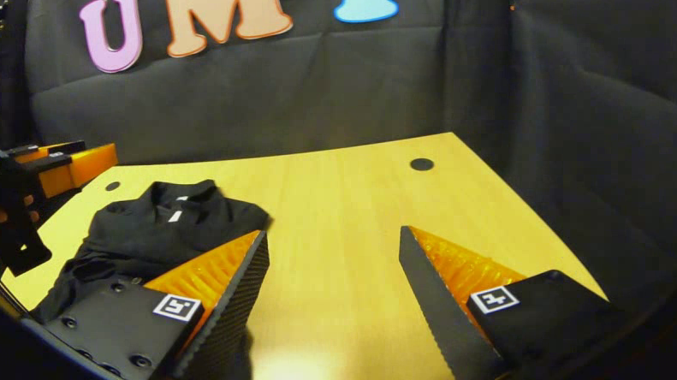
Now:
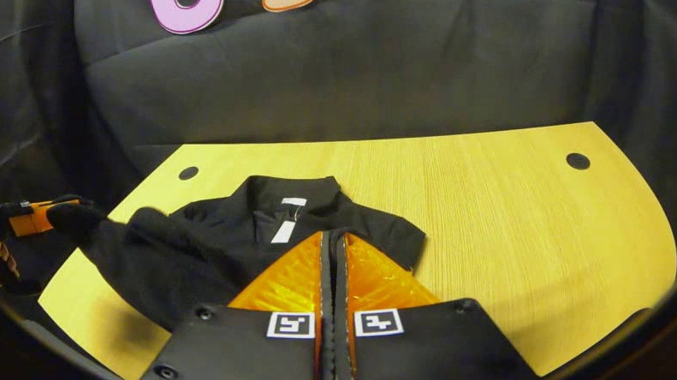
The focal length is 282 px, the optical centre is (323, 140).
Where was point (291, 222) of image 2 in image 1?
[180, 211]
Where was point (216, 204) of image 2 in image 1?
[131, 203]
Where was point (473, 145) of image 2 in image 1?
[330, 157]
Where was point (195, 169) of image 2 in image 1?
[118, 183]
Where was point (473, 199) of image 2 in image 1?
[316, 195]
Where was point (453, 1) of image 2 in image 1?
[311, 42]
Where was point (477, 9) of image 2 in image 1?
[330, 47]
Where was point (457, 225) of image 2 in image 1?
[298, 212]
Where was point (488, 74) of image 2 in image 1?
[342, 99]
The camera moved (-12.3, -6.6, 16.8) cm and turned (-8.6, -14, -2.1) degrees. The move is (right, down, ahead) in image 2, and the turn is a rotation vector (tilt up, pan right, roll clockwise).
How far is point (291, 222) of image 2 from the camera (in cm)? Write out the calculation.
Match in image 1: (180, 211)
Lens distortion: too large to triangulate
Estimated depth ≈ 43.1 cm
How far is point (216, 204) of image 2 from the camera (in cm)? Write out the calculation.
Match in image 1: (131, 203)
Lens distortion: too large to triangulate
Estimated depth ≈ 49.8 cm
